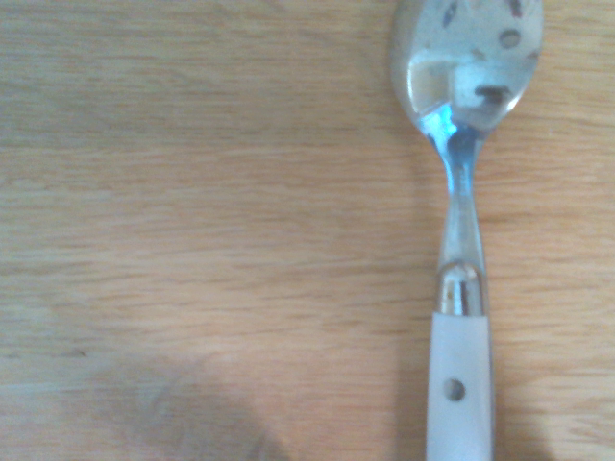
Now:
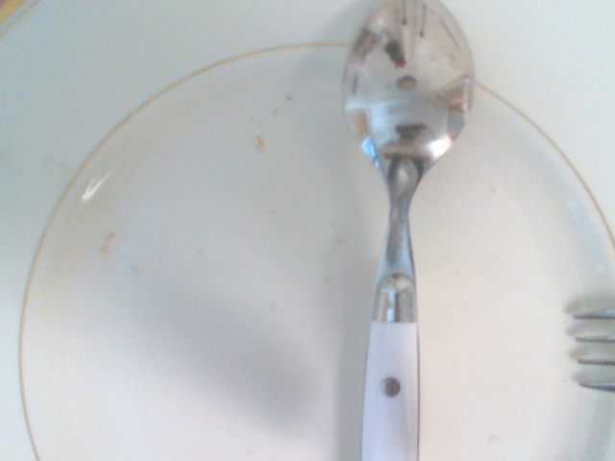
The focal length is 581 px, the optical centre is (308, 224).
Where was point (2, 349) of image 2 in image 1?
out of view
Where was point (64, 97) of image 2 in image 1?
out of view
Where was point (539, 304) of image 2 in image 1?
out of view
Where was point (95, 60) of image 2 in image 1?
out of view
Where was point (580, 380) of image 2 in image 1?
out of view
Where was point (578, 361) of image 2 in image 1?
out of view
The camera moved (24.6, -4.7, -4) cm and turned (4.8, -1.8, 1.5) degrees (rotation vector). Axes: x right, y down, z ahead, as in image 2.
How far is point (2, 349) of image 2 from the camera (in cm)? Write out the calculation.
Same point in image 1: out of view, so can't triangulate
Depth by eye ≈ 16.6 cm
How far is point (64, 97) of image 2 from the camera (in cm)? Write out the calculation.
Same point in image 1: out of view, so can't triangulate
Depth by eye ≈ 16.7 cm
